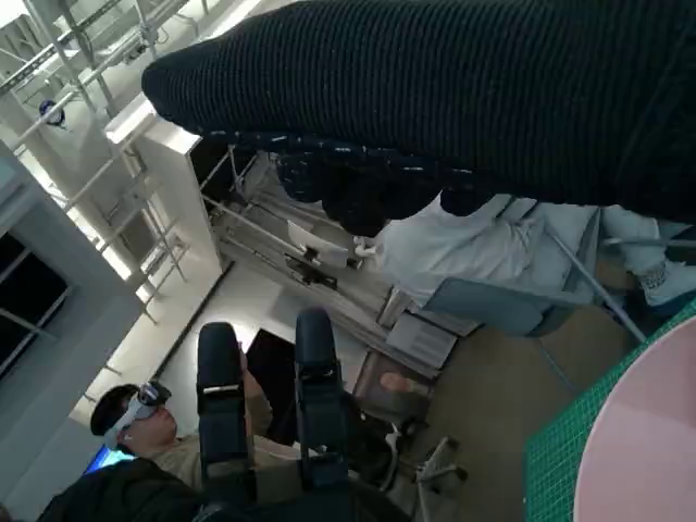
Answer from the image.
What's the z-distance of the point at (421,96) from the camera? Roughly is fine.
0.08 m
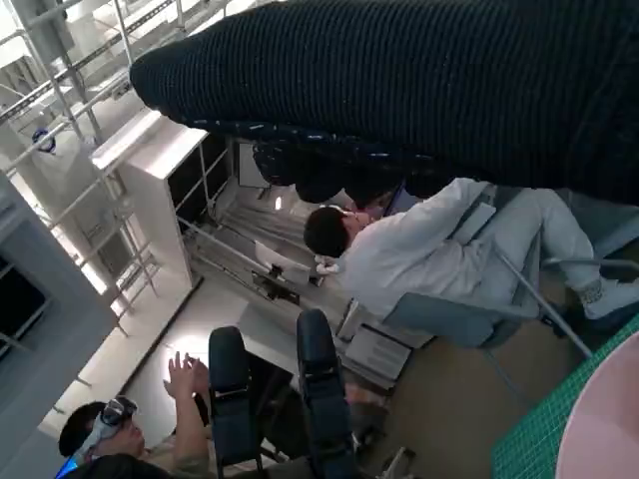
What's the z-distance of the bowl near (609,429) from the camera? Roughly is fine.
0.29 m
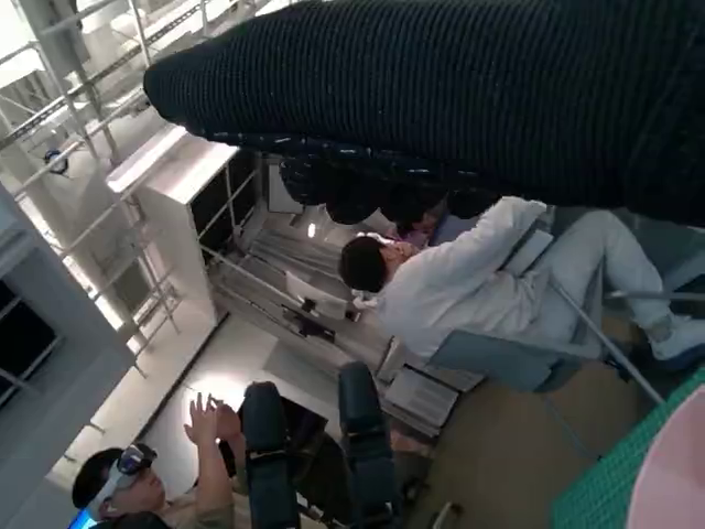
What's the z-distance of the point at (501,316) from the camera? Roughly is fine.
1.31 m
